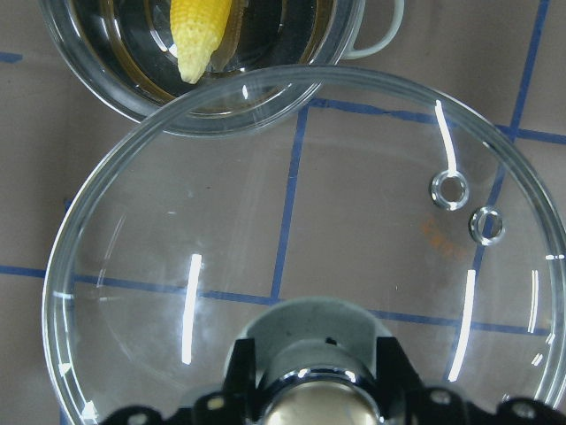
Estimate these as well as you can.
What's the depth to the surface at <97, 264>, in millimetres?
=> Depth: 402 millimetres.
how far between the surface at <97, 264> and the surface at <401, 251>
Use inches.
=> Somewhere around 13.0 inches.
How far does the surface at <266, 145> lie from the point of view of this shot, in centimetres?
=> It's about 45.4 centimetres away.
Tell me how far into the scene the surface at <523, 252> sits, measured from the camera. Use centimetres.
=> 48.1 centimetres, roughly.
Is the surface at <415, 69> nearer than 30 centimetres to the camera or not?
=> No
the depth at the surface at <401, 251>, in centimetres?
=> About 48.5 centimetres.
